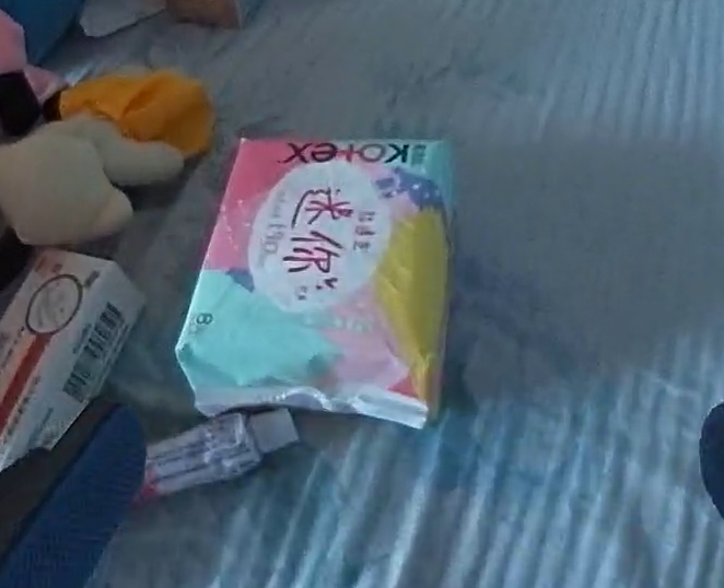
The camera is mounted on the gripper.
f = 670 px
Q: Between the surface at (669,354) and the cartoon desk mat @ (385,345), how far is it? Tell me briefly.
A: I can't answer that: there isn't a cartoon desk mat in the photo.
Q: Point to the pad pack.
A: (326,274)
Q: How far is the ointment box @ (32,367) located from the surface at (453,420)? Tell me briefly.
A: approx 13.5 cm
